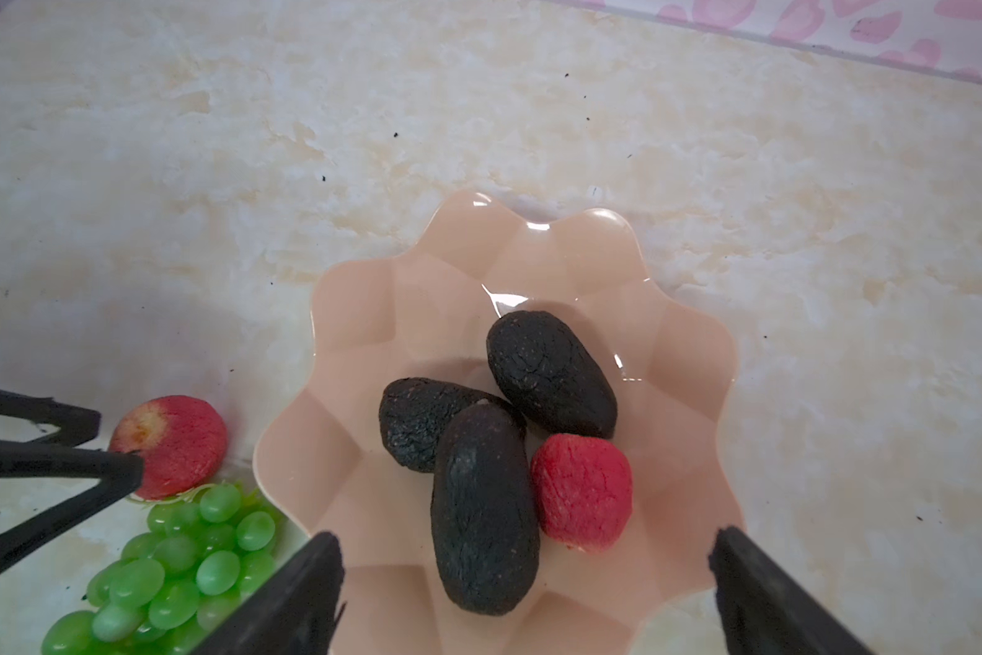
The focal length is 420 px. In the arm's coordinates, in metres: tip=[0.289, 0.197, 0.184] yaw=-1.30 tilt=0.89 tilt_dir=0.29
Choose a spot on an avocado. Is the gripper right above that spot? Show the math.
Avocado: pixel (483, 502)
Where the gripper would land: (523, 535)
Offset right in the image: about -0.017 m
Offset up in the image: about 0.012 m
Image right, in the arm's axes = (cos(yaw), sin(yaw)) = (cos(-1.30), sin(-1.30)) = (0.267, -0.964)
Image up, in the arm's axes = (-sin(yaw), cos(yaw)) = (0.964, 0.267)
Move = offset right * image right + offset up * image up = -0.017 * (0.267, -0.964) + 0.012 * (0.964, 0.267) = (0.007, 0.020) m
Goal = tip + move = (0.289, 0.197) + (0.007, 0.020) = (0.296, 0.217) m
Length of the move = sqrt(0.007^2 + 0.020^2) = 0.021 m
Lined up (within 0.02 m)? 0.021 >= 0.02, so no
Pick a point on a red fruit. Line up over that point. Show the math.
Red fruit: pixel (583, 478)
Where the gripper would land: (523, 535)
Offset right in the image: about 0.028 m
Offset up in the image: about 0.022 m
Image right, in the arm's axes = (cos(yaw), sin(yaw)) = (cos(-1.30), sin(-1.30)) = (0.267, -0.964)
Image up, in the arm's axes = (-sin(yaw), cos(yaw)) = (0.964, 0.267)
Move = offset right * image right + offset up * image up = 0.028 * (0.267, -0.964) + 0.022 * (0.964, 0.267) = (0.029, -0.021) m
Goal = tip + move = (0.289, 0.197) + (0.029, -0.021) = (0.318, 0.176) m
Length of the move = sqrt(0.029^2 + (-0.021)^2) = 0.036 m
Lined up before moving (within 0.02 m)? 0.036 >= 0.02, so no
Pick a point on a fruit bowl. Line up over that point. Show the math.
Fruit bowl: pixel (405, 312)
Where the gripper would land: (523, 535)
Offset right in the image: about -0.077 m
Offset up in the image: about 0.121 m
Image right, in the arm's axes = (cos(yaw), sin(yaw)) = (cos(-1.30), sin(-1.30)) = (0.267, -0.964)
Image up, in the arm's axes = (-sin(yaw), cos(yaw)) = (0.964, 0.267)
Move = offset right * image right + offset up * image up = -0.077 * (0.267, -0.964) + 0.121 * (0.964, 0.267) = (0.096, 0.107) m
Goal = tip + move = (0.289, 0.197) + (0.096, 0.107) = (0.385, 0.304) m
Length of the move = sqrt(0.096^2 + 0.107^2) = 0.144 m
Lined up before moving (within 0.02 m)? 0.144 >= 0.02, so no
